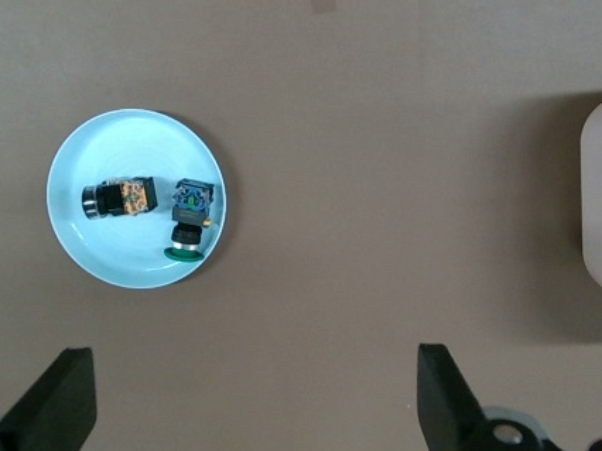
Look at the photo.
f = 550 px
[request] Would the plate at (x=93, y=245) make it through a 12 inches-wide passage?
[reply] Yep.
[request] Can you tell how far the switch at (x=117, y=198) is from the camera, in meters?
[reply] 0.547 meters.
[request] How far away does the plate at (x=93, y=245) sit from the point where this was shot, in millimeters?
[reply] 583 millimeters.
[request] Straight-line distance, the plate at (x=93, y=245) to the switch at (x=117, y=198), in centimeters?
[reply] 7.5 centimeters.
